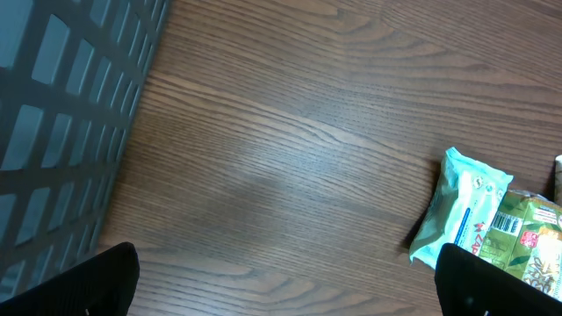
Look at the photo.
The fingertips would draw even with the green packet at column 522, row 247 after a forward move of 15 centimetres.
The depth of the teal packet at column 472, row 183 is 28 centimetres.
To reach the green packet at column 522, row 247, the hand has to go right.
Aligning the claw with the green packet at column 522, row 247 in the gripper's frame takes 25 centimetres to the right and 14 centimetres down.
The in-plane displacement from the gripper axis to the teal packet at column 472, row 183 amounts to 19 centimetres to the right and 7 centimetres down.
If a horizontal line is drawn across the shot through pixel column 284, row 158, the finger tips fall below it.
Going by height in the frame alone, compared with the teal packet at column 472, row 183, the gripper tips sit lower.
